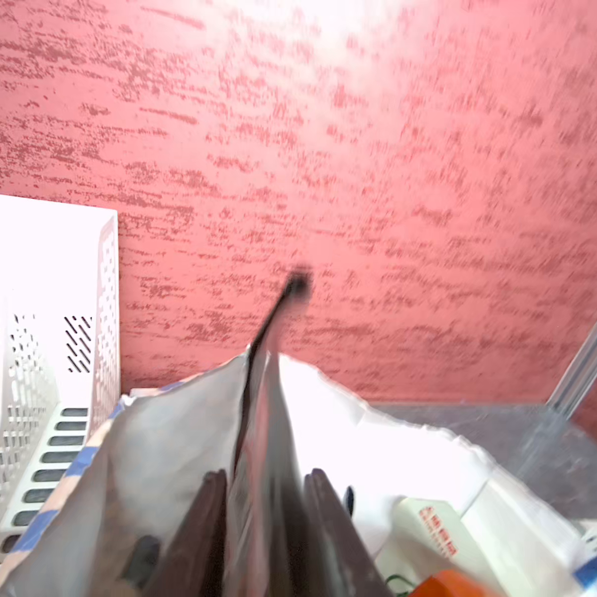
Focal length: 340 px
Question: How big a vertical shift, in the gripper's frame, aims the gripper at the white pouch seen at (432, 528)?
Answer: down 8.3 centimeters

Question: so is the white pouch seen at (432, 528) left of the tool tip or what
Yes or no?
Answer: no

Question: Along the gripper's pointing direction, would the white pouch seen at (432, 528) lie beyond a 1.6 centimeters advance? Yes or no?
Answer: yes

